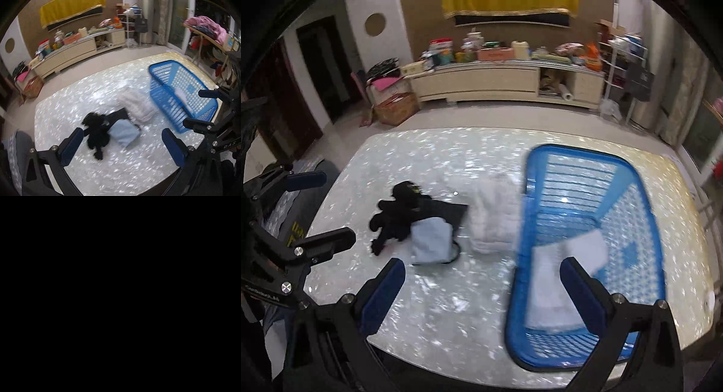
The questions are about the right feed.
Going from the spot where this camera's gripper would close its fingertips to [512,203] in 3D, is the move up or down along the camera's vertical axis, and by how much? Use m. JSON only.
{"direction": "up", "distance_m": 0.041}

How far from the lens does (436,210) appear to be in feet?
1.131

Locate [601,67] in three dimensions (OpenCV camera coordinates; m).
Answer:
(0.994, -1.152, 0.970)

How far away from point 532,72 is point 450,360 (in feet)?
5.547

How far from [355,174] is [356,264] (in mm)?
305

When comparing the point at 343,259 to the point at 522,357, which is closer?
the point at 522,357

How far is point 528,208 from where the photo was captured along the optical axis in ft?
0.701

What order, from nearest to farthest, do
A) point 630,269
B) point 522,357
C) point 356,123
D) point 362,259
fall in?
point 522,357, point 630,269, point 362,259, point 356,123

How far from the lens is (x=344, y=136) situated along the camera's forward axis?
1646 millimetres

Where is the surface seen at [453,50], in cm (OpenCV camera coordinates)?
(-25.8, -135.9, 117.7)

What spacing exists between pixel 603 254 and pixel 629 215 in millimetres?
82

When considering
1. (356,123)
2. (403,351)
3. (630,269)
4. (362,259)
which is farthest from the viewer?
(356,123)

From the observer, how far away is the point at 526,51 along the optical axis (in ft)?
3.462

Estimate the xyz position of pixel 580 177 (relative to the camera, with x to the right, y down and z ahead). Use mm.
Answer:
(160, -46, 272)

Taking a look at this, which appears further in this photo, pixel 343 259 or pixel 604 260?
pixel 343 259

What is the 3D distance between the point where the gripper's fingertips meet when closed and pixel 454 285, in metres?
0.186

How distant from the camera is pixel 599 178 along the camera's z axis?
0.260 metres

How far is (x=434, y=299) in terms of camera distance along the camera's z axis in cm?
27.0

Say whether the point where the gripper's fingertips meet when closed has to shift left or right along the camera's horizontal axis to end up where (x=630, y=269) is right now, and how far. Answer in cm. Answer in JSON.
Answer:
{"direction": "right", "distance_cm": 19.6}

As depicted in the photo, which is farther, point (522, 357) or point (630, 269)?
point (630, 269)

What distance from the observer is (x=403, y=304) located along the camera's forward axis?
266 millimetres

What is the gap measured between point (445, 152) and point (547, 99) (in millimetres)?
1352

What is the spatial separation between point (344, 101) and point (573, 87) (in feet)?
13.220

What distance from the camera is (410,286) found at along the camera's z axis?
28.4cm

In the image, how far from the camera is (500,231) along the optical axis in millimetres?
329

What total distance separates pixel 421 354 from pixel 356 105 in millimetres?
3508

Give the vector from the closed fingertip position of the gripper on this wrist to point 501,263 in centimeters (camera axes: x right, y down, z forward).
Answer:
(2.9, 6.0, 16.6)
